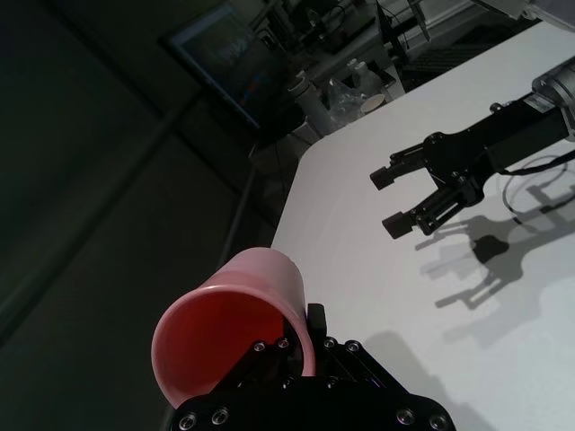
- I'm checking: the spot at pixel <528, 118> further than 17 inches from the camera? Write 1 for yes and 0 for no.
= 0
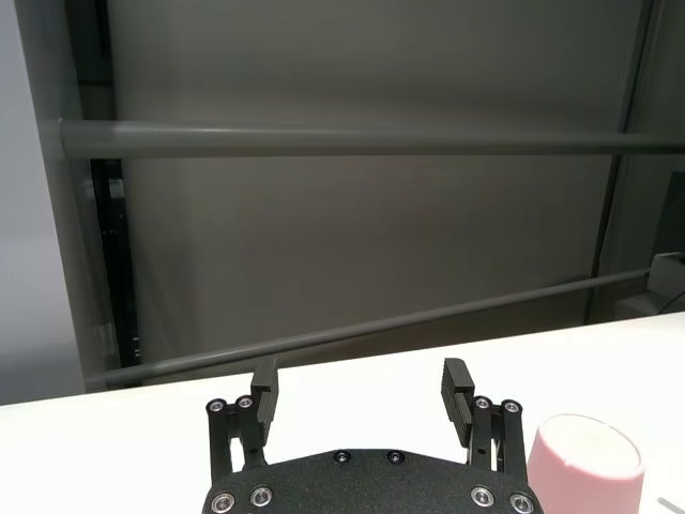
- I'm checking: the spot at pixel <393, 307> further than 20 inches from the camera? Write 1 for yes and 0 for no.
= 1
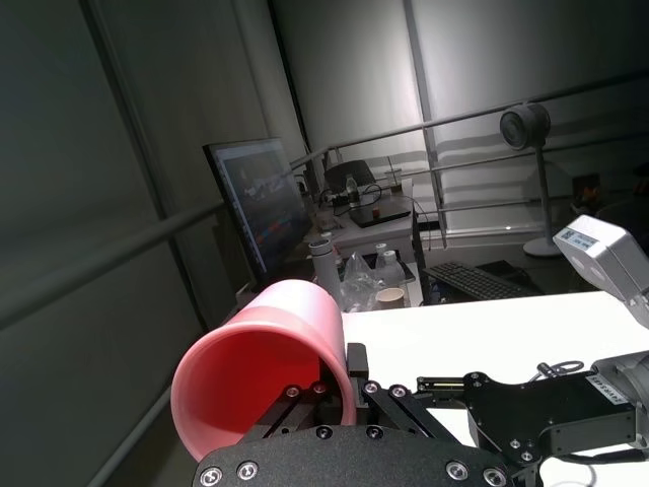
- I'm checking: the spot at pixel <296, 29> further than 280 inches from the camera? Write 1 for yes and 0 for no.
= 0
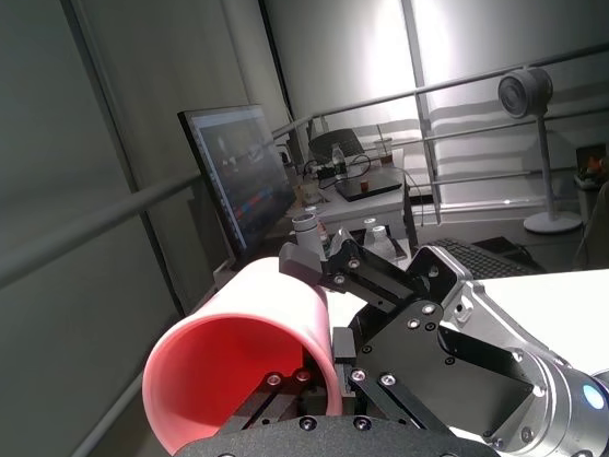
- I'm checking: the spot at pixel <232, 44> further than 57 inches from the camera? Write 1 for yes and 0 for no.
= 1
